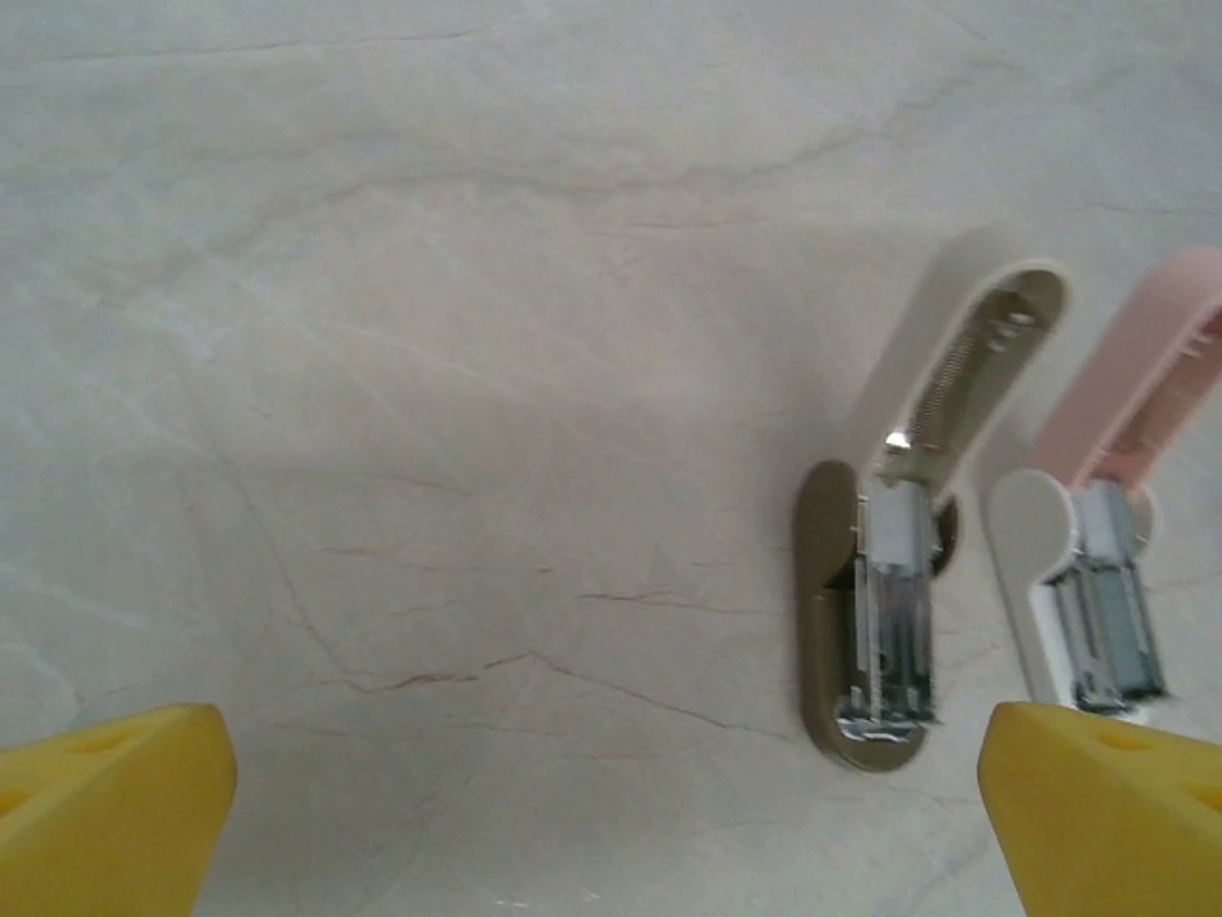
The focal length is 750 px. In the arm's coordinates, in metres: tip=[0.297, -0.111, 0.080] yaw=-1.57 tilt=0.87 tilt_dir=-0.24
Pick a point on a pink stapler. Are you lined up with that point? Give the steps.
Pink stapler: pixel (1072, 520)
Where the gripper would land if it went straight down: (521, 751)
Gap right in the image: about 0.119 m
Gap up in the image: about 0.047 m
Image right, in the arm's axes = (cos(yaw), sin(yaw)) = (cos(-1.57), sin(-1.57)) = (0.001, -1.000)
Image up, in the arm's axes = (-sin(yaw), cos(yaw)) = (1.000, 0.001)
Move = gap right * image right + gap up * image up = 0.119 * (0.001, -1.000) + 0.047 * (1.000, 0.001) = (0.047, -0.119) m
Target = tip + move = (0.297, -0.111) + (0.047, -0.119) = (0.344, -0.230) m
Length of the move = sqrt(0.047^2 + (-0.119)^2) = 0.128 m
Lined up (within 0.02 m)? 0.128 >= 0.02, so no
